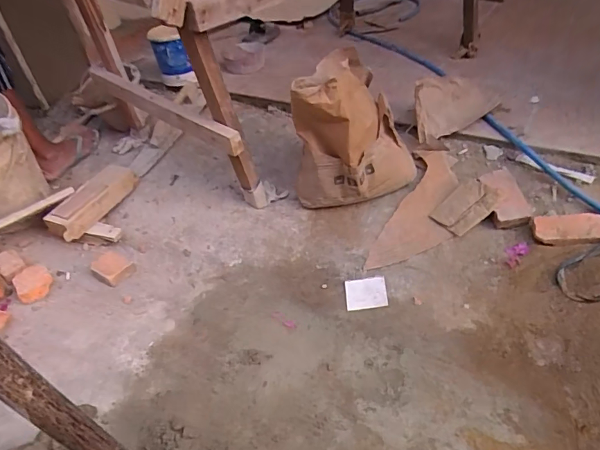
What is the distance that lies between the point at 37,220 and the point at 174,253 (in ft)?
1.637

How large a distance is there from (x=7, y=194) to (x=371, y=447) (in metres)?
1.300

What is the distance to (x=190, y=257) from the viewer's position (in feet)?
4.249

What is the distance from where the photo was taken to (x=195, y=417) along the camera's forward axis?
2.950 ft

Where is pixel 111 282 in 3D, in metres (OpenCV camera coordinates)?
(-0.526, 0.164, 1.233)

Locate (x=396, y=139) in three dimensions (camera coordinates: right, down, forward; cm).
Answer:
(26.3, -22.7, 119.3)

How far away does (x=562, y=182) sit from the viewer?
3.741 feet

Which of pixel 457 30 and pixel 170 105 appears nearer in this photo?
pixel 170 105

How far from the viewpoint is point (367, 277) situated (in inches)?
44.60

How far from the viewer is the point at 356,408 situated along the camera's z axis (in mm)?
889

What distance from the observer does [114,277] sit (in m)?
1.236

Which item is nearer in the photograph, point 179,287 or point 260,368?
point 260,368

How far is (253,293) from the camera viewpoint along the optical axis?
1.173m

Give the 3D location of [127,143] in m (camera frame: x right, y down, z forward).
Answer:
(-0.619, -0.286, 1.641)

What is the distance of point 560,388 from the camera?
843 mm

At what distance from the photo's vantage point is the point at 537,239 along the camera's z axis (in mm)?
1031

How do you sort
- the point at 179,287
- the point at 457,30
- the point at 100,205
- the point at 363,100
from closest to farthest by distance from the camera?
the point at 363,100 → the point at 179,287 → the point at 100,205 → the point at 457,30

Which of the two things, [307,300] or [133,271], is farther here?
[133,271]

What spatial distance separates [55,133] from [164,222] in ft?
2.241

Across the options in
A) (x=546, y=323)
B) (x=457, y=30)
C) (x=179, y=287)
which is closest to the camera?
(x=546, y=323)

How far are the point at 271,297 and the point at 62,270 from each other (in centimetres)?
65.5

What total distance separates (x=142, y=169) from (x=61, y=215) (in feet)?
1.044

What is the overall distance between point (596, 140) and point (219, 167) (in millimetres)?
1127
